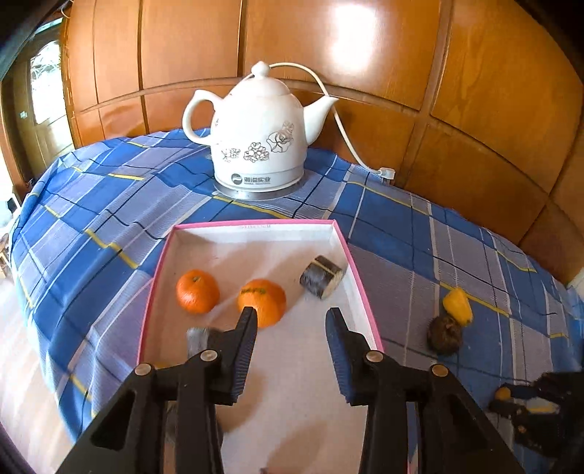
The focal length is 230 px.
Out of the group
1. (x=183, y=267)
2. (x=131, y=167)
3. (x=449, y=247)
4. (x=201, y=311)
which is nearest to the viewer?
(x=201, y=311)

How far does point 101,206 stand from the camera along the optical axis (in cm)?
28.9

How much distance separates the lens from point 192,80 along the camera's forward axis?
387 mm

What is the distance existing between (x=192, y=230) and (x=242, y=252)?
6.1cm

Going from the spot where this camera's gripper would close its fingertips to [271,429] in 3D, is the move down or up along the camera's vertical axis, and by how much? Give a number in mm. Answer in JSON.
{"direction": "down", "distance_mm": 92}

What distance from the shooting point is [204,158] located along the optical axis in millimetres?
382

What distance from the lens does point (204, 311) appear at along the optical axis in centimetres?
17.7

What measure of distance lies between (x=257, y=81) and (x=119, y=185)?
1.064 feet

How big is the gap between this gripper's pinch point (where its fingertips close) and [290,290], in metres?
0.081

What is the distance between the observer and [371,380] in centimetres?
6.6

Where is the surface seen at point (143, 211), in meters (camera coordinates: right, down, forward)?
(-0.210, -0.062, 0.269)

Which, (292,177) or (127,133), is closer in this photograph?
(292,177)

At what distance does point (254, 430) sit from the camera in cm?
12.4

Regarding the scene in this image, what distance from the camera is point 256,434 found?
122mm

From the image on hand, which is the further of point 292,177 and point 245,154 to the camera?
point 292,177

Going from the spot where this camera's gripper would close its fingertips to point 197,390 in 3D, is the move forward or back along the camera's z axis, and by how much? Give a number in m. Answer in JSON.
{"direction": "back", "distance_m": 0.074}

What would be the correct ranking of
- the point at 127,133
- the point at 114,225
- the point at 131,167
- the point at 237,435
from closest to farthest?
the point at 237,435
the point at 114,225
the point at 131,167
the point at 127,133

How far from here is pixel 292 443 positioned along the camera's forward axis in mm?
119

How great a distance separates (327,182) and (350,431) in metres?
0.353

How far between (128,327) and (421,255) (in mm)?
352

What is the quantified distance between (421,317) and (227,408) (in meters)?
0.207

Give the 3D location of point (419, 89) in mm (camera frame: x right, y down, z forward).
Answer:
(225, -287, 263)

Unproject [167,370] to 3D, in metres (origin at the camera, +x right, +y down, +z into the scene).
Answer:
(-0.047, 0.044, 0.068)

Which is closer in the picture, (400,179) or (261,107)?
(261,107)

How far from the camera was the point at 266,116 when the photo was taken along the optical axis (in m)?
0.238

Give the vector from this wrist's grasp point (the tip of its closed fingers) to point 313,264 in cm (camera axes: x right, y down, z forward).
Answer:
(2.0, -2.6, 6.3)

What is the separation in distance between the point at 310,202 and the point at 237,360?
27.0 cm
